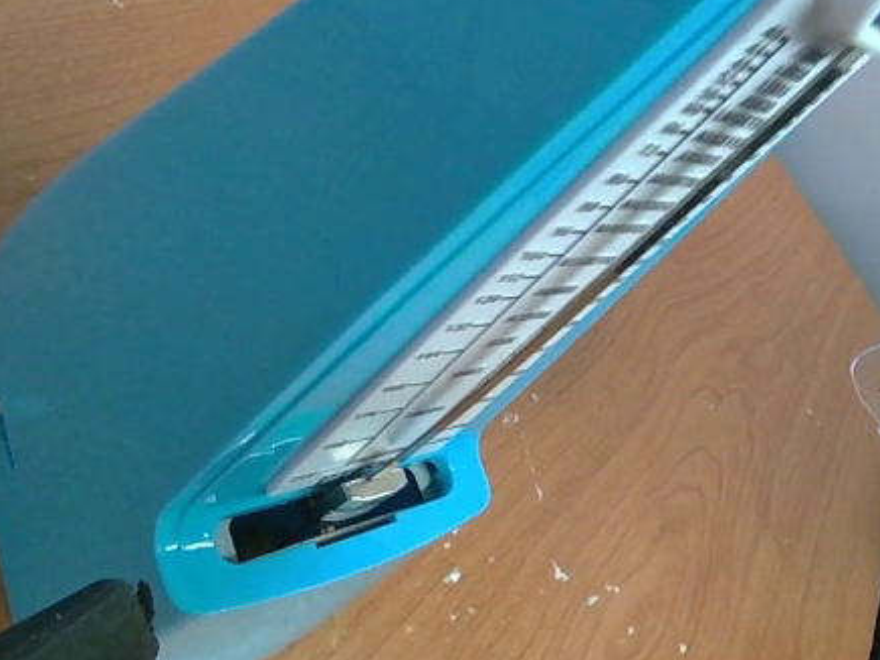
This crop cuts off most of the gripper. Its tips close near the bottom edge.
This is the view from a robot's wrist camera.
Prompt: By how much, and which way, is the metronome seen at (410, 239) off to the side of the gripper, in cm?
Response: 1.3 centimetres to the left

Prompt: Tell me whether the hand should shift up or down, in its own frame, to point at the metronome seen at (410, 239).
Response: up

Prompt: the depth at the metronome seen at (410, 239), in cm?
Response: 10.0 centimetres

